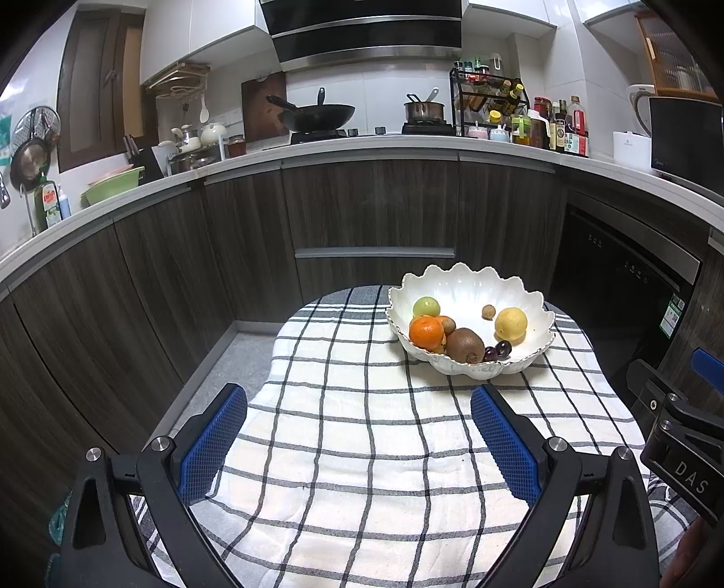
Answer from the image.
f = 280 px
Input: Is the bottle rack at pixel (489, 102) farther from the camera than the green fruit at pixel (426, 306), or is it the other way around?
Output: the bottle rack
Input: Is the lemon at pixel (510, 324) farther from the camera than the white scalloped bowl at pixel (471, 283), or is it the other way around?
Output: the white scalloped bowl
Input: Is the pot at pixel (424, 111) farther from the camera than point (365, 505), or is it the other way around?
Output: the pot at pixel (424, 111)
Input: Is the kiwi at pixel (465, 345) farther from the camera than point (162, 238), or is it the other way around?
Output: point (162, 238)
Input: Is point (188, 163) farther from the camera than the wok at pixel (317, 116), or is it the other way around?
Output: point (188, 163)
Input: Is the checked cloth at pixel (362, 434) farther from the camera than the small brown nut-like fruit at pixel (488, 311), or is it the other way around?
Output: the small brown nut-like fruit
